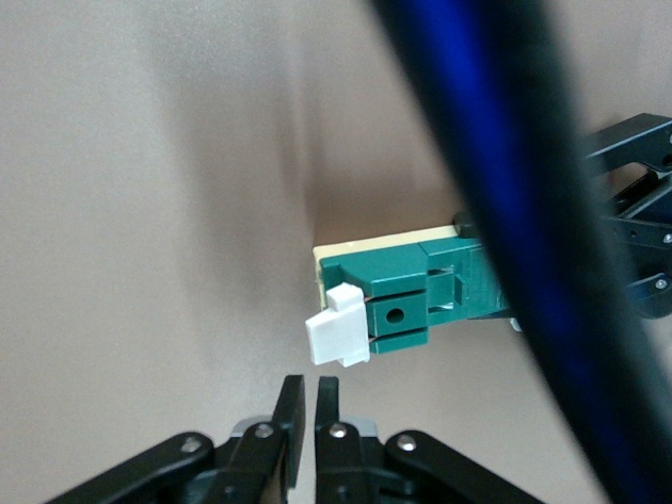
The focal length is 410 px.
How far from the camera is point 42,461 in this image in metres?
0.245

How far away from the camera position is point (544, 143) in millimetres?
179

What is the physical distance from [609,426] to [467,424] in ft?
0.331

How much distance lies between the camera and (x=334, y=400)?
0.459ft

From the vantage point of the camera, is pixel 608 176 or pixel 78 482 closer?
pixel 608 176

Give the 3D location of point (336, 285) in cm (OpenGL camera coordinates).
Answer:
(0.0, -1.6, -20.5)

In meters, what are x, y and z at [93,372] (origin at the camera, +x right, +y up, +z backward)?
(-0.135, -0.067, -0.228)

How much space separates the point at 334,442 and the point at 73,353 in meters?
0.179

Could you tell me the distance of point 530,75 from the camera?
0.174 meters

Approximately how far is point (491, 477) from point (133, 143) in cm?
18.9

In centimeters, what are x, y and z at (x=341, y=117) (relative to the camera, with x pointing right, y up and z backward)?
(0.3, 6.5, -20.0)

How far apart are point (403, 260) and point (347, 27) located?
11.0 cm

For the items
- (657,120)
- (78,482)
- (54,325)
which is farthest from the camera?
(78,482)

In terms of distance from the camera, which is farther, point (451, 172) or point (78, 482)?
point (78, 482)

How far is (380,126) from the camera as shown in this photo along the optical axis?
0.204 metres

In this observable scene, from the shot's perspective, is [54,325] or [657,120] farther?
[54,325]

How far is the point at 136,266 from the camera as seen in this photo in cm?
21.0

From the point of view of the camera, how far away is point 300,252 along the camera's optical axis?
222mm

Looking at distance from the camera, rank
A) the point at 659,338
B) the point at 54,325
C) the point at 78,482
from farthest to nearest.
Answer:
the point at 659,338
the point at 78,482
the point at 54,325

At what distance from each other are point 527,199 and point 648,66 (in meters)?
0.114

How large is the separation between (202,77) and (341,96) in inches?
2.51

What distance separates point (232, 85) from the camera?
18.7 cm

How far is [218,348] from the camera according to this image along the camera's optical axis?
9.28 inches
